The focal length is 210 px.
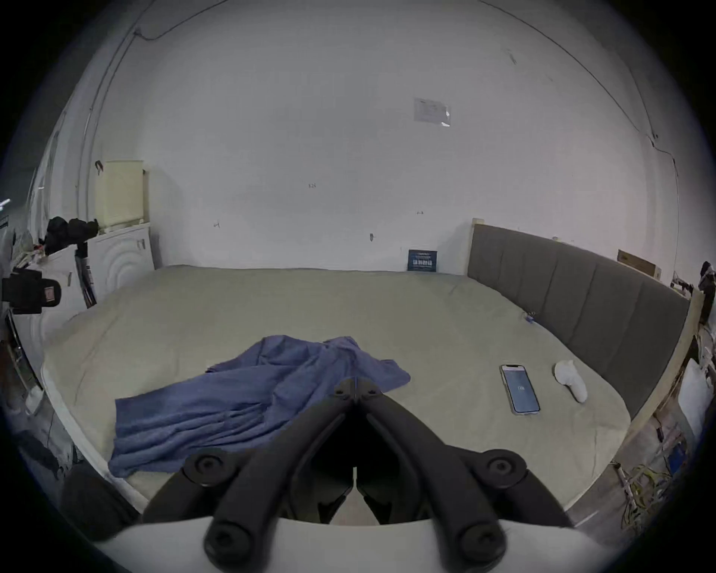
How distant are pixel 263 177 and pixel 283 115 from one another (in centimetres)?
39.4

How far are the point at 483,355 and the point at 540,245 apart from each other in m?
0.473

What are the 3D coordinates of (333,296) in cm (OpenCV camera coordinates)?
(-9.2, 3.5, 79.5)

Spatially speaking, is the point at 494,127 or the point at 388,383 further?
the point at 494,127

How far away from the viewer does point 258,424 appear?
0.863ft

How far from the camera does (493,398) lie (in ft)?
1.098

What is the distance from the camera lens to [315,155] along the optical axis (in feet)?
3.270

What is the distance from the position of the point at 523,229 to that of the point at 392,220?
92.8 cm

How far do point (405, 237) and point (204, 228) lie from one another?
1.275 m

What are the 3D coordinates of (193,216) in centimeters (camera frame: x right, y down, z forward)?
(-109.6, -46.7, 108.3)

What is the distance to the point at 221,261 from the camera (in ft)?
3.903

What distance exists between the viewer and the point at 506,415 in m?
0.290

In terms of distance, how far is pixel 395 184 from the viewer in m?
1.058

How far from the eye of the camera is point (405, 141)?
969 mm

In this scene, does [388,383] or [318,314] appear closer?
[388,383]

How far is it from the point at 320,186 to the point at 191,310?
87.0 cm

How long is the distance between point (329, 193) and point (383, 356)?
924 mm

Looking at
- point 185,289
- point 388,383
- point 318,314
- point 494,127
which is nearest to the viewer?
point 388,383

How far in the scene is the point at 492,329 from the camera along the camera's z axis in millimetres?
553

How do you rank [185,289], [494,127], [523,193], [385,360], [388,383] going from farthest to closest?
[523,193], [494,127], [185,289], [385,360], [388,383]

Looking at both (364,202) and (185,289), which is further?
(364,202)

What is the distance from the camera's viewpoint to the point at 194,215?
1080 mm

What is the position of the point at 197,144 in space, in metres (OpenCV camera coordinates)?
(-1.055, -0.939, 0.914)
